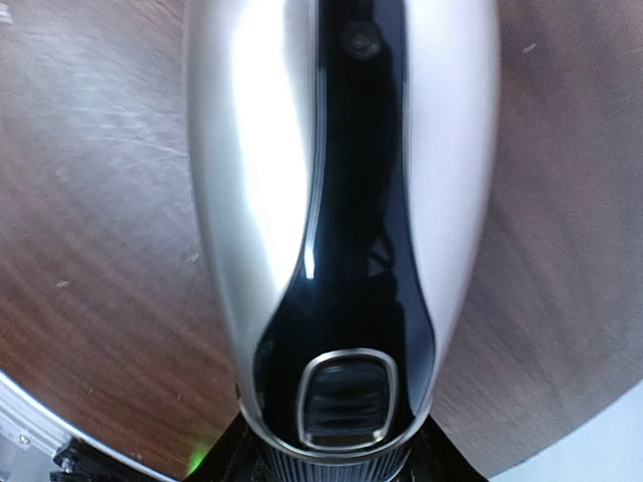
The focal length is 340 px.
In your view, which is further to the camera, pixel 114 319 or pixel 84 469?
pixel 84 469

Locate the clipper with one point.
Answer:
(342, 201)

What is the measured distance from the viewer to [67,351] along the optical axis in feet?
0.38

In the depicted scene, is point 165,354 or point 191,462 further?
point 191,462

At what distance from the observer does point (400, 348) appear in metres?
0.06

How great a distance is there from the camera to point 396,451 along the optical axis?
6.5 centimetres

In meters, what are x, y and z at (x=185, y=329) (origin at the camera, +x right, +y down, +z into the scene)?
(-0.048, 0.031, 0.107)

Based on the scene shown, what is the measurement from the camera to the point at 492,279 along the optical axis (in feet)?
0.33

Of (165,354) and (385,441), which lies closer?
(385,441)

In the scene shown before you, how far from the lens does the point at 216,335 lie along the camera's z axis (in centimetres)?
10.8

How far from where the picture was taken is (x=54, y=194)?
0.08 meters

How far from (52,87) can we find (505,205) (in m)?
0.13

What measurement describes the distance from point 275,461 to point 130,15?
0.11 metres

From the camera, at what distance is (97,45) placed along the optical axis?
63 mm

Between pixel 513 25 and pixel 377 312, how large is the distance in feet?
0.25

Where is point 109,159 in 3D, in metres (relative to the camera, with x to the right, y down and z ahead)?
(-0.059, -0.022, 0.078)

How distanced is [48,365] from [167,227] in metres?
0.12

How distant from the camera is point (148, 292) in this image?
0.10 metres
